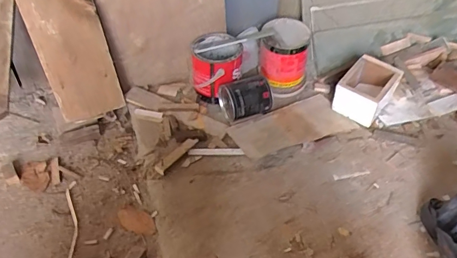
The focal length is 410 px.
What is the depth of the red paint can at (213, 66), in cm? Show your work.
Edges: (215, 32), (215, 103)
True size ~ 21.3 cm
Size in the image = 103 - 32 = 71 px
Depth = focal length * true size / size in the image = 410 * 21.3 / 71 = 123.0 cm
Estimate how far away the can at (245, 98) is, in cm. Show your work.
Edges: (219, 106), (270, 91)
True size ~ 15.2 cm
Size in the image = sqrt((270 - 219)**2 + (106 - 91)**2) = 53 px
Depth = focal length * true size / size in the image = 410 * 15.2 / 53 = 117.6 cm
